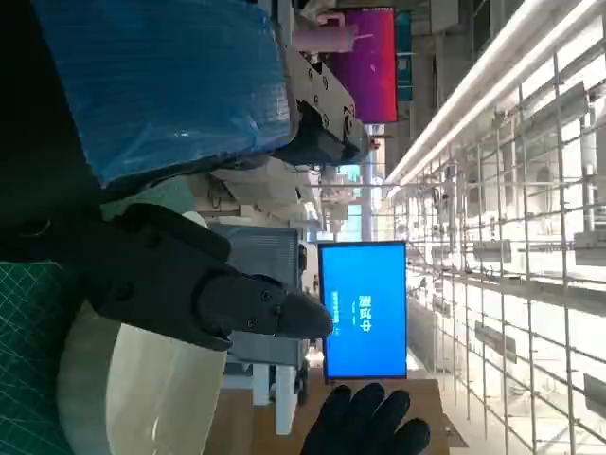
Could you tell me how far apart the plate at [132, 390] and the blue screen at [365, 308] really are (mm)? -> Approximately 1227 mm
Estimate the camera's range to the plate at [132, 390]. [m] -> Approximately 0.330 m
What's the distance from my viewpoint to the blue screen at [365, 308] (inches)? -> Approximately 58.1 in
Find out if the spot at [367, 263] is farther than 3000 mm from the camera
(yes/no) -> No
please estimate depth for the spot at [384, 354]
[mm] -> Approximately 1484 mm
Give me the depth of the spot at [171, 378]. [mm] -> Approximately 412 mm
